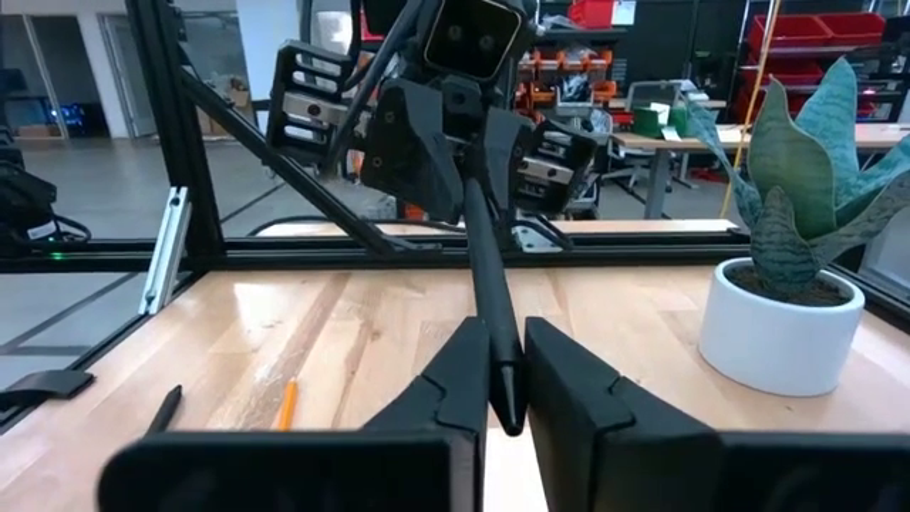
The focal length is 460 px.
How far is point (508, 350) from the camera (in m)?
0.098
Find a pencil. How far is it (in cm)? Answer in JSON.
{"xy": [289, 403], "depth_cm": 33.7}
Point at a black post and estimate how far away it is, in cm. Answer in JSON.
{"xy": [147, 34], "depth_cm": 47.2}
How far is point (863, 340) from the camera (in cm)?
40.1
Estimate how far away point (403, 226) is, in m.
0.691
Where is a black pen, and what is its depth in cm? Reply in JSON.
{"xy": [165, 413], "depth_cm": 32.2}
